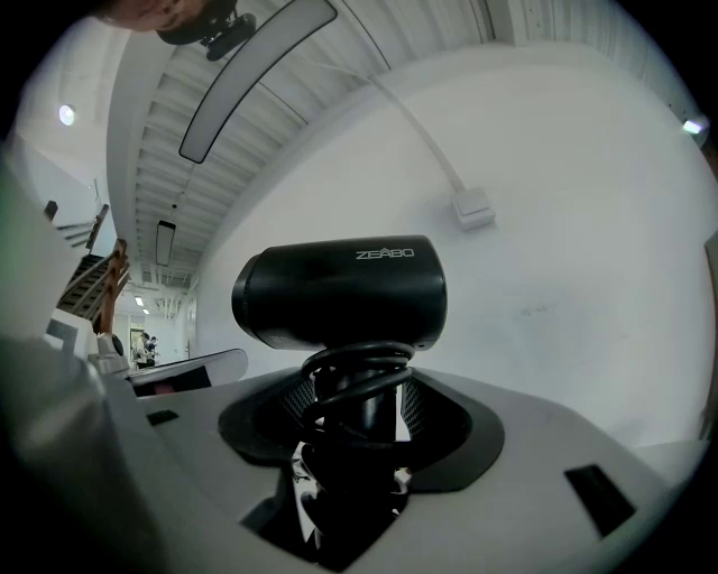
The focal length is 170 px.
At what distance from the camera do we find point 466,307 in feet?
1.130

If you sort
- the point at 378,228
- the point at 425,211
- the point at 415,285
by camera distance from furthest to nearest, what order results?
the point at 378,228, the point at 425,211, the point at 415,285

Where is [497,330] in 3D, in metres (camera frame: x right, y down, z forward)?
(0.301, 0.099, 0.301)

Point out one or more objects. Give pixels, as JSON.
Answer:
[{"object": "black cord", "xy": [357, 386]}]

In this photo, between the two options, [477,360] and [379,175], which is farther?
[379,175]

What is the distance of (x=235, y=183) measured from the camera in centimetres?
134.5

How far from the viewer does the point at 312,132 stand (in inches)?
34.66

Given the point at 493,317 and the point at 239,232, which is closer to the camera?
the point at 493,317

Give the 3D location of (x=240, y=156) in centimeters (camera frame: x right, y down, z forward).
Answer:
(-102.4, -111.5, 108.4)

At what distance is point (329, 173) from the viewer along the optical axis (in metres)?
0.678

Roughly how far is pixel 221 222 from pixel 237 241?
107.6 cm

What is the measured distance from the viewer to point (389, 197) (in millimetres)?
492

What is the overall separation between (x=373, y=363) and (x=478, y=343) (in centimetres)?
35.8

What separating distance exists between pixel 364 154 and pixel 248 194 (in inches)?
51.41

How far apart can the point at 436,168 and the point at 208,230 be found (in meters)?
2.844

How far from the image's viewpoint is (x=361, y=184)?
22.18 inches

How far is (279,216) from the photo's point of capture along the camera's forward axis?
0.843 metres

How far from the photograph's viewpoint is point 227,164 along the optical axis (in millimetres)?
1103
